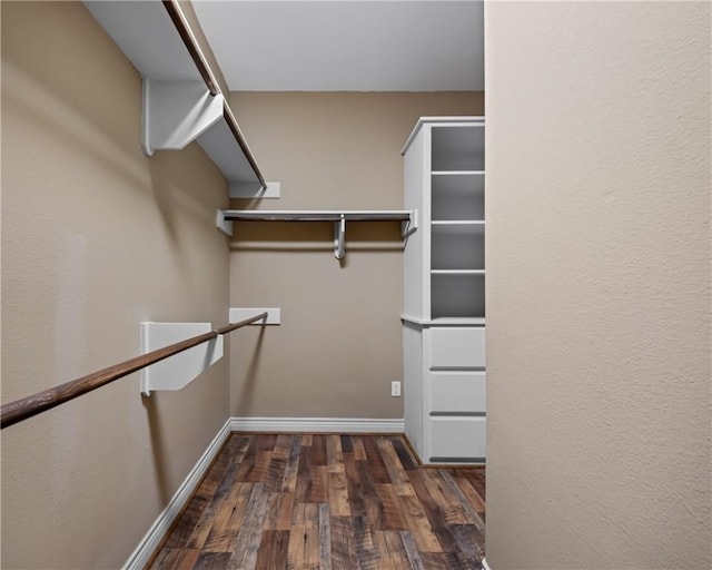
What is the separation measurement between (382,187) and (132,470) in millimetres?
2237

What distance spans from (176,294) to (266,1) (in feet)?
4.88

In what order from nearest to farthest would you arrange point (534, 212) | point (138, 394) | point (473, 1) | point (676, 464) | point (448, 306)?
point (676, 464) < point (534, 212) < point (138, 394) < point (473, 1) < point (448, 306)

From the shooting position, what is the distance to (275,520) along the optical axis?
178 cm

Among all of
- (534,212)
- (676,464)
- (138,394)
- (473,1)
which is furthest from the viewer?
(473,1)

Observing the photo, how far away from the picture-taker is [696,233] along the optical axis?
526mm

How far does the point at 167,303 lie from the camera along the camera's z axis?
68.6 inches

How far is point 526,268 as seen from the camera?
1028 mm

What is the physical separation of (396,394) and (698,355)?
254 cm

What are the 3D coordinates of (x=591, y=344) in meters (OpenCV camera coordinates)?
(0.42, 0.10, 0.75)

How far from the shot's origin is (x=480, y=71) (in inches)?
107

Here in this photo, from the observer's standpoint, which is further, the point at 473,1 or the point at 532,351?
the point at 473,1

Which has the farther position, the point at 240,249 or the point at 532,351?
the point at 240,249

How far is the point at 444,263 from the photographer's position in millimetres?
2855

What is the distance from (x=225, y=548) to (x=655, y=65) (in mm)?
1870

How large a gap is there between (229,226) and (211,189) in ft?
1.33

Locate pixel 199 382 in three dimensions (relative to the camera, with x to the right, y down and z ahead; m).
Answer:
(-0.83, 0.51, 2.24)

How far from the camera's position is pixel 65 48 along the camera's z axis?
1.07 metres

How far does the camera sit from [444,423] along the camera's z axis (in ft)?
7.91

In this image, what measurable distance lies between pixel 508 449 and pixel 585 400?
43 centimetres

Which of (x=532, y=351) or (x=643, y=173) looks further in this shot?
(x=532, y=351)

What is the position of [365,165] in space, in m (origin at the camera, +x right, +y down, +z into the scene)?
(0.07, -0.84, 2.98)

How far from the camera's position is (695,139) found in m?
0.53
